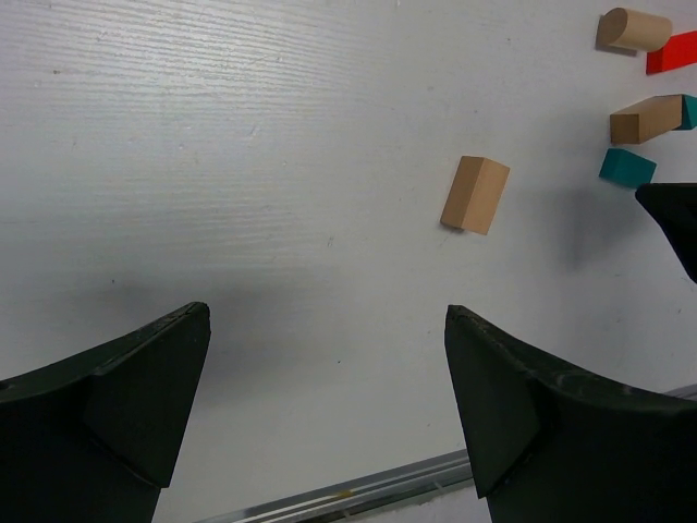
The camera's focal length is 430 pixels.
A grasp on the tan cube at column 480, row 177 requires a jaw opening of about 1.3 in.
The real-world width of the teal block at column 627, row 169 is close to 1.0 in.
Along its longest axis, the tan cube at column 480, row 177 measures 2.0 in.
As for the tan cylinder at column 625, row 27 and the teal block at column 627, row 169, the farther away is the teal block.
